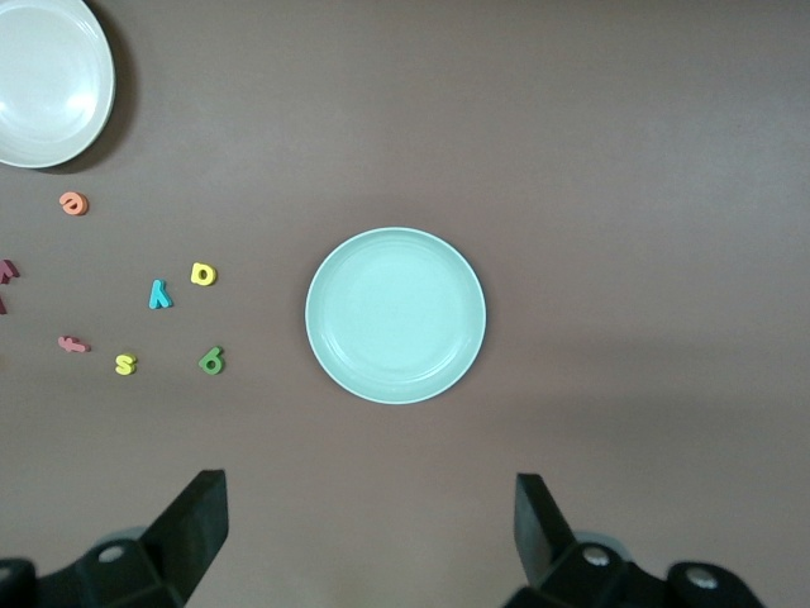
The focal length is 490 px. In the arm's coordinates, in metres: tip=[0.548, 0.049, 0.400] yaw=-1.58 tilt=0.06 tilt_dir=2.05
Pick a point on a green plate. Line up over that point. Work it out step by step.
Green plate: pixel (395, 316)
Going straight down, the gripper lands at: (413, 308)
Error right in the image: about -0.021 m
Error up in the image: about -0.009 m
Image right, in the arm's axes = (cos(yaw), sin(yaw)) = (cos(-1.58), sin(-1.58)) = (-0.009, -1.000)
Image up, in the arm's axes = (-sin(yaw), cos(yaw)) = (1.000, -0.009)
Move = error right * image right + error up * image up = -0.021 * (-0.009, -1.000) + (-0.009) * (1.000, -0.009) = (-0.009, 0.021) m
New position = tip + move = (0.548, 0.049) + (-0.009, 0.021) = (0.539, 0.070) m
Distance to move = sqrt((-0.009)^2 + 0.021^2) = 0.023 m
Lined up to begin with (within 0.02 m)? 0.023 >= 0.02, so no
